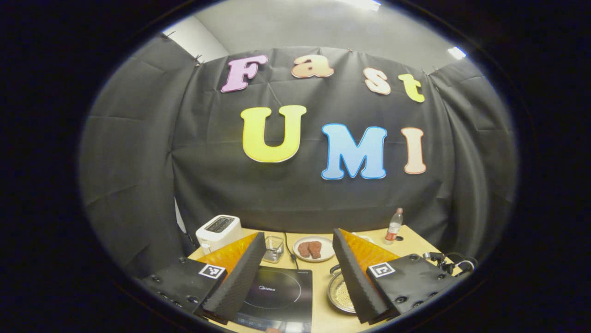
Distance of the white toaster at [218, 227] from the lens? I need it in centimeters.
Approximately 53.5 cm.

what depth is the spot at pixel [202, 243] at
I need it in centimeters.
Looks like 44.4 cm.

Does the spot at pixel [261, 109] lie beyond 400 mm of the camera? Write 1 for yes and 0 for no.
1

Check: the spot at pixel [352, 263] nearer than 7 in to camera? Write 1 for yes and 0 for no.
1

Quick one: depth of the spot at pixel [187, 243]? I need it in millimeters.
Close to 772 mm.

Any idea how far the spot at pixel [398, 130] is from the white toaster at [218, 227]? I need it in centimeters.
Somewhere around 110.2 cm.

